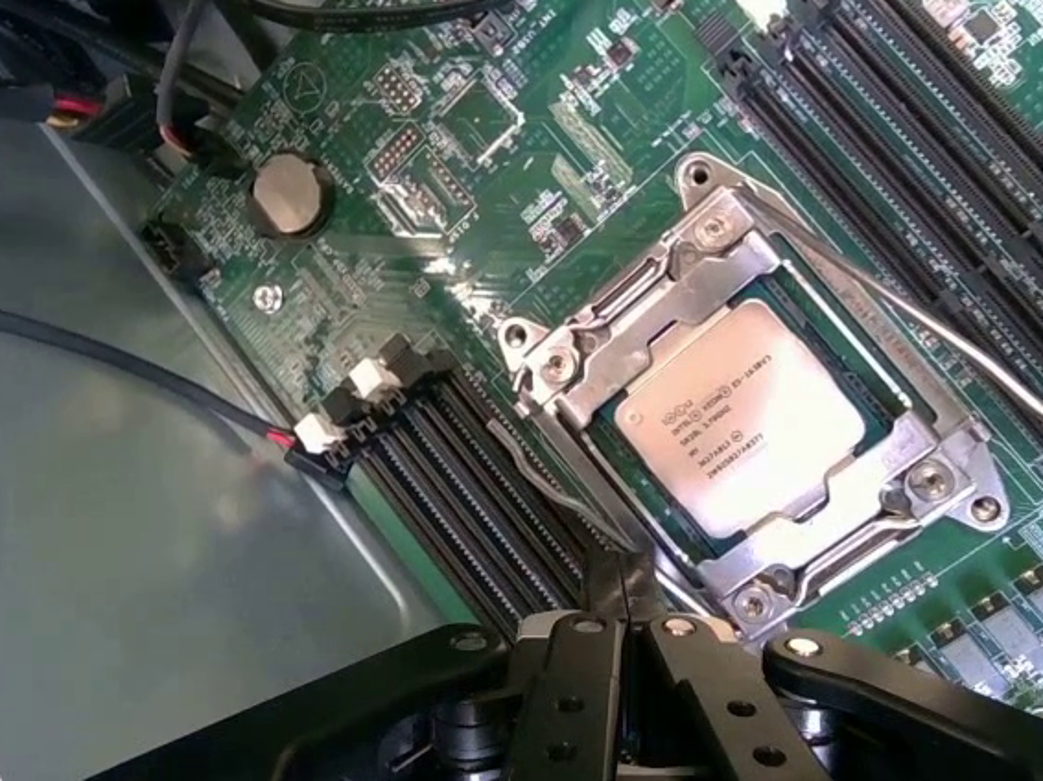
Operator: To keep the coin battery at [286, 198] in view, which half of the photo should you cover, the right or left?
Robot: right
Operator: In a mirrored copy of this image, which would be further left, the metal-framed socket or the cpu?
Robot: the cpu
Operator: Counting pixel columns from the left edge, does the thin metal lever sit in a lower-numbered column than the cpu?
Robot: no
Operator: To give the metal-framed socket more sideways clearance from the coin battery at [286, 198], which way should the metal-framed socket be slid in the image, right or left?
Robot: right
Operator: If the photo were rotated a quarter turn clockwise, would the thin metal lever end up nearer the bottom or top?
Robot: bottom
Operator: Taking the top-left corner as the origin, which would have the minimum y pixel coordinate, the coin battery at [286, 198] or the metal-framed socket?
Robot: the coin battery
